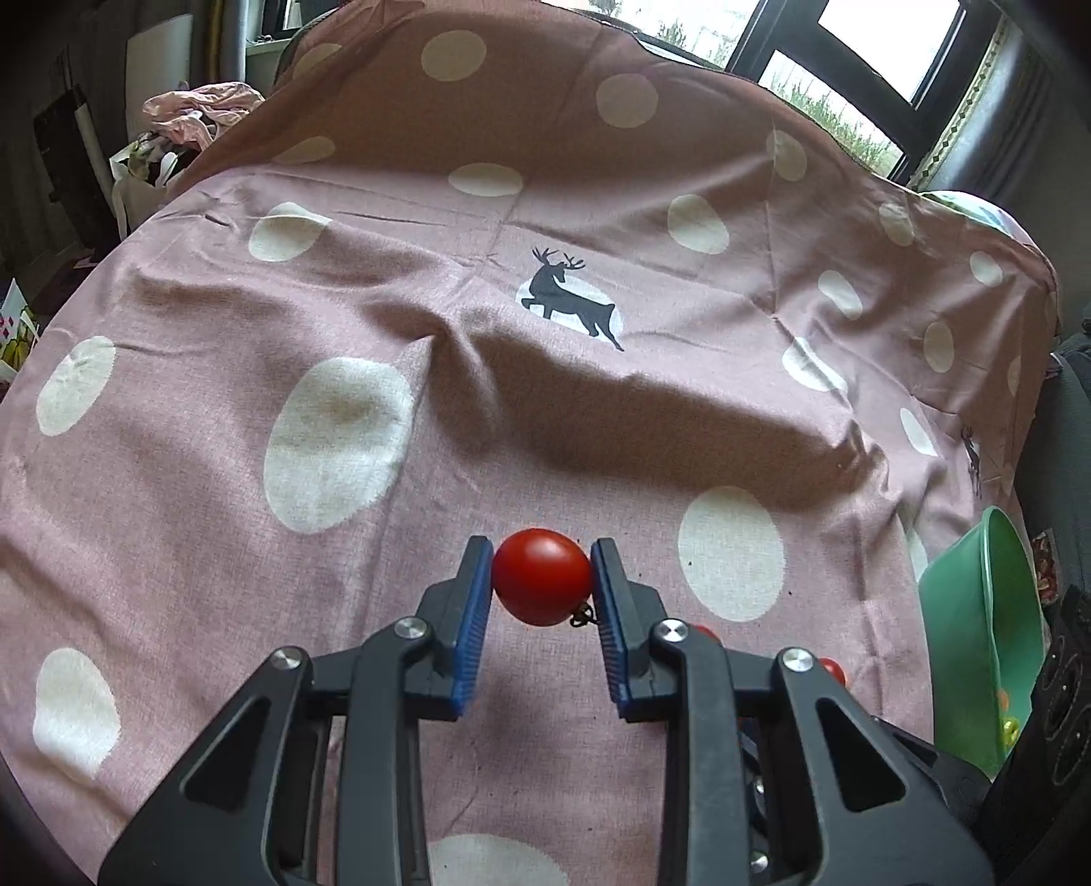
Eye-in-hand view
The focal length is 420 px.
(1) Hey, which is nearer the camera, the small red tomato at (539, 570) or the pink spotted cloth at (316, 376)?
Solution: small red tomato
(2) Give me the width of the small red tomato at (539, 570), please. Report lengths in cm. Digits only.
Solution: 2.7
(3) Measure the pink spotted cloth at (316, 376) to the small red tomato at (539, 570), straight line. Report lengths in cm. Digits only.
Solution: 11.2
